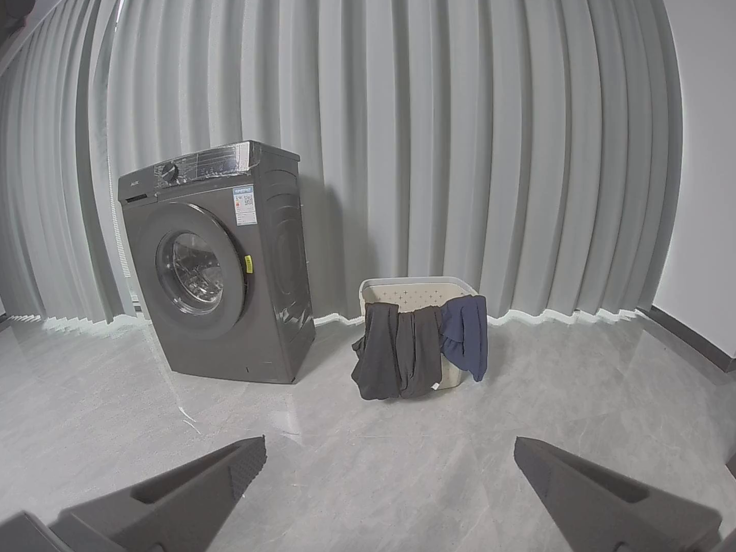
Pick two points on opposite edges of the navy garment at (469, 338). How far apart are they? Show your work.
Real span ≈ 13.8 cm
Endpoints: (442, 338), (487, 338)
Span in the image = 487 − 442 = 45 px
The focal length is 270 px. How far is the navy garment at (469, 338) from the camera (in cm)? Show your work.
Depth = focal length × real span ÷ span in the image = 270 × 13.8 ÷ 45 = 82.8 cm
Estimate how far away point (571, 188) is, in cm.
113.0
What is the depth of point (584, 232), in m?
1.18
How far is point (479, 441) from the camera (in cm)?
71.6
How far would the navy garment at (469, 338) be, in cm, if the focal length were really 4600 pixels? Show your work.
Depth = focal length × real span ÷ span in the image = 4600 × 13.8 ÷ 45 = 1410.7 cm
